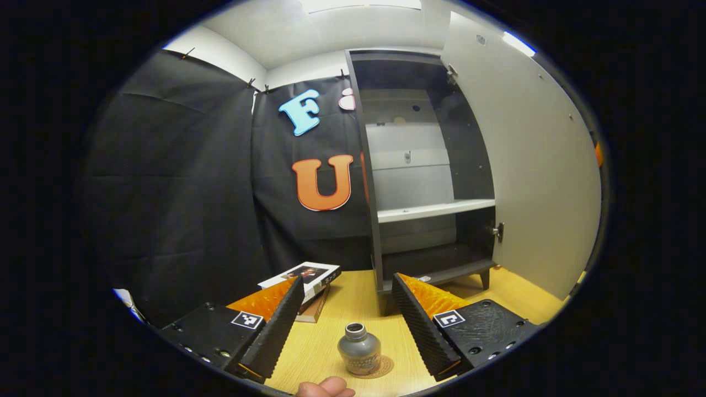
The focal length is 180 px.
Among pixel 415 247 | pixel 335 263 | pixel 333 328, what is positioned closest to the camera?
pixel 333 328

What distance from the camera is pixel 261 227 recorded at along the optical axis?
0.837 m

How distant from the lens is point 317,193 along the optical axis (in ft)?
2.708

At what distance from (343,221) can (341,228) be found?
0.132 feet

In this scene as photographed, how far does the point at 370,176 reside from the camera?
1.212 ft

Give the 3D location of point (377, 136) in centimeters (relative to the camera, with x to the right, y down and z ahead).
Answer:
(10.6, -28.4, 64.3)

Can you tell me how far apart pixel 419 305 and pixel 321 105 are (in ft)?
3.572

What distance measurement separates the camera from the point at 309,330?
0.349 metres

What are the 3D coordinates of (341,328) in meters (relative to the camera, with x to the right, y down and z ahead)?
(-0.024, 0.402, 0.365)

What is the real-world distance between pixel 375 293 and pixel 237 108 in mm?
1246

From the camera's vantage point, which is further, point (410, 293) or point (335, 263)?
point (335, 263)

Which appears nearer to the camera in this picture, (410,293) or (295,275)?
(410,293)

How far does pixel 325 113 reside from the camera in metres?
0.879

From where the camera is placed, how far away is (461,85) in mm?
362

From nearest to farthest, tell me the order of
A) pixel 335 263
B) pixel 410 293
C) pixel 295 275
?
1. pixel 410 293
2. pixel 295 275
3. pixel 335 263

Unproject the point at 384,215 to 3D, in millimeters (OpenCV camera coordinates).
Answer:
(75, 38, 381)

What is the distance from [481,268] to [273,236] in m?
0.890

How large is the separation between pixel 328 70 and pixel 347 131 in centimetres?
68.0

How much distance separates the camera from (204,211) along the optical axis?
0.569 m

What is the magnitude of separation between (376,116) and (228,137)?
742 millimetres

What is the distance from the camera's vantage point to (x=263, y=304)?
0.287 feet

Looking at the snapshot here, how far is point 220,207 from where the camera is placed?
0.647 metres

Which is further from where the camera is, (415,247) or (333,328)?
(415,247)
